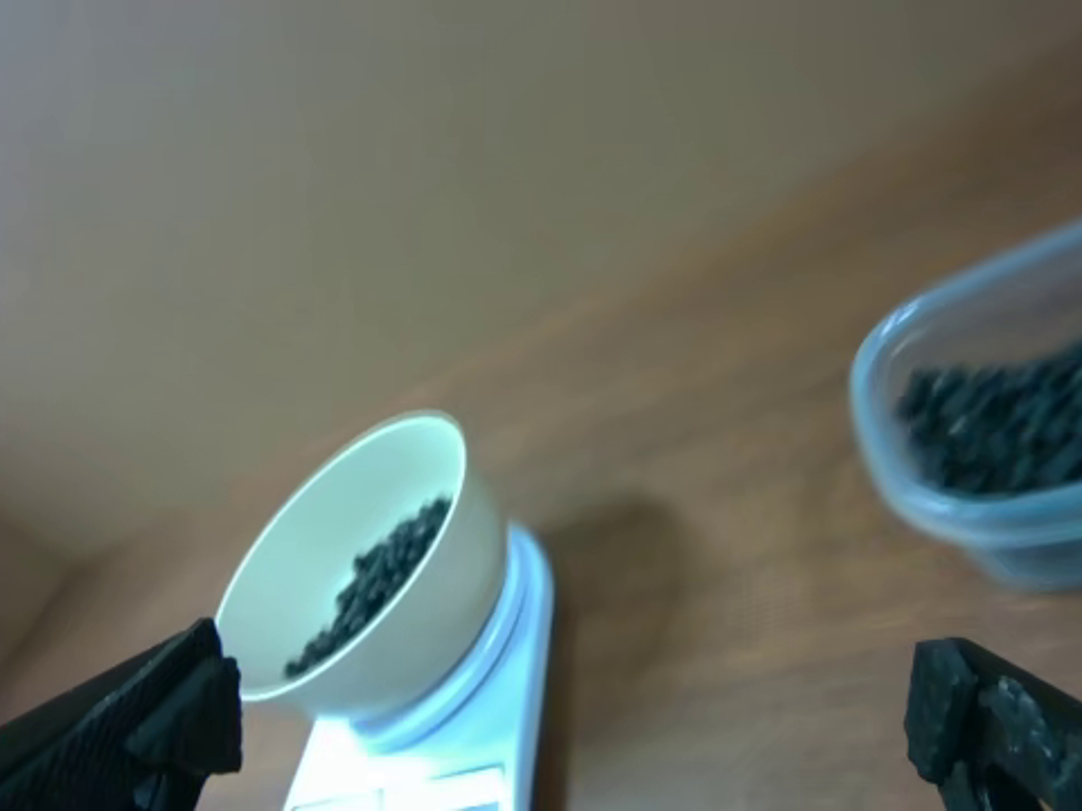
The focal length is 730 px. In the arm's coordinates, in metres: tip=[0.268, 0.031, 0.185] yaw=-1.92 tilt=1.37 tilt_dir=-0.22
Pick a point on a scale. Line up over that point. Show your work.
Scale: at (440, 755)
Spot straight below the gripper: below the picture
Error right in the picture ~ -0.191 m
Error up in the picture ~ 0.112 m
Picture right, in the arm's axes = (cos(yaw), sin(yaw)) = (cos(-1.92), sin(-1.92)) = (-0.342, -0.940)
Picture up, in the arm's axes = (-sin(yaw), cos(yaw)) = (0.940, -0.342)
Move = error right * picture right + error up * picture up = -0.191 * (-0.342, -0.940) + 0.112 * (0.940, -0.342) = (0.171, 0.141) m
New position = tip + move = (0.268, 0.031) + (0.171, 0.141) = (0.439, 0.172) m
Length of the move = sqrt(0.171**2 + 0.141**2) = 0.222 m
Already lined up (within 0.02 m)? 0.222 >= 0.02, so no
